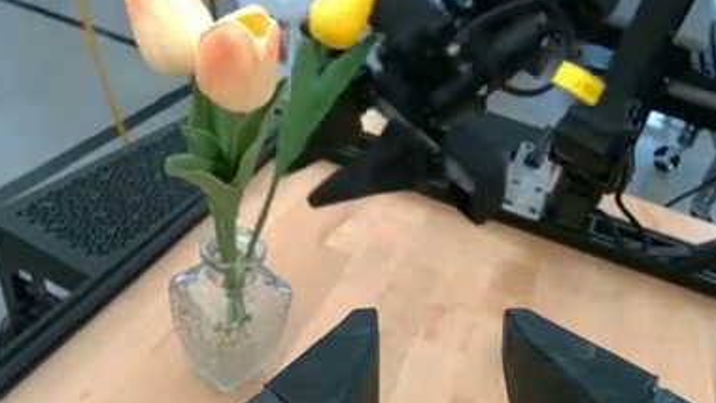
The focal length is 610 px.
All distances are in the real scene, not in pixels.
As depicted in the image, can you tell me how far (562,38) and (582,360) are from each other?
40.0 centimetres

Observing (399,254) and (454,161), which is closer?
(454,161)

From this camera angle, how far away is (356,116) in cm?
43.6

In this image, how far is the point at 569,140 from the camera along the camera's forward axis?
67.0 centimetres

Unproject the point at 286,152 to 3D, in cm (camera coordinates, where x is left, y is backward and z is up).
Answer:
(4.6, -40.6, 3.2)

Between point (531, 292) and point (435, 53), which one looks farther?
point (531, 292)

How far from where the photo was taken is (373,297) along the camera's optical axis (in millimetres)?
600

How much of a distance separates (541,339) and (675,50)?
119.7cm

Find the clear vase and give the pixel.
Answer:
(231, 311)

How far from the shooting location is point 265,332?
450 mm

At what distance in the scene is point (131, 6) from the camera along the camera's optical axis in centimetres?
26.1

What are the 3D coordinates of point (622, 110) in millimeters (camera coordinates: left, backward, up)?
(-277, -633, 95)

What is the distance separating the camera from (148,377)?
18.81 inches

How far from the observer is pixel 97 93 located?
278.5cm

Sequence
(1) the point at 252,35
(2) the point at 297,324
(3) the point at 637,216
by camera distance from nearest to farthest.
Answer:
(1) the point at 252,35
(2) the point at 297,324
(3) the point at 637,216

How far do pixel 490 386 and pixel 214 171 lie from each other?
0.33m

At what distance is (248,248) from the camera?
0.42m

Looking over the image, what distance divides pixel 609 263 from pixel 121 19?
11.435 feet
